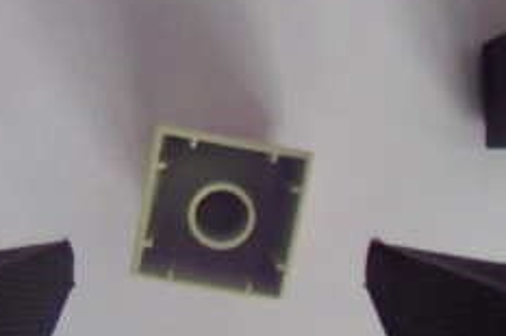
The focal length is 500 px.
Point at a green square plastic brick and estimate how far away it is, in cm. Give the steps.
Location: (229, 183)
Edge pixels: (147, 199), (297, 225)
Span in the image = √((297 - 147)² + (225 - 199)²) = 152 px
Physical span ≈ 3.1 cm
Depth = focal length · physical span / span in the image = 500 · 3.1 / 152 = 10.2 cm
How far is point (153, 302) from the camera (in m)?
0.14
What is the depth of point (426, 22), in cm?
13.8
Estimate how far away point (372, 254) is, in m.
0.10
